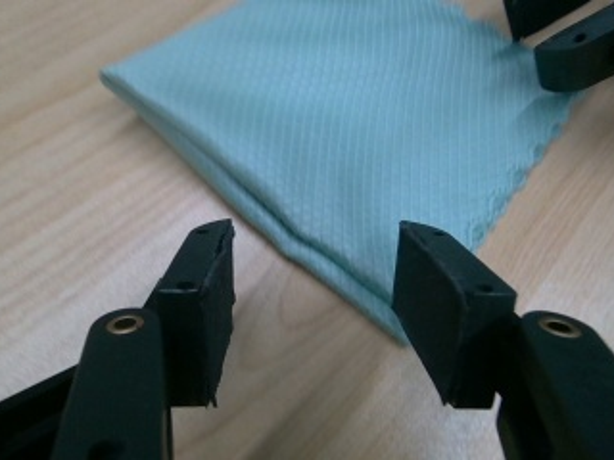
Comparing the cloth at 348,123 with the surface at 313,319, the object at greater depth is the cloth at 348,123.
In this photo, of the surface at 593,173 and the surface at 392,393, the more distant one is the surface at 593,173.
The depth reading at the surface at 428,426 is 10.6 cm.
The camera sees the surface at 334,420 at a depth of 10.4 cm.
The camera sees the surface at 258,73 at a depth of 14.7 cm.
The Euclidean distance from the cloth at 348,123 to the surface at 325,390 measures 8.8 cm.
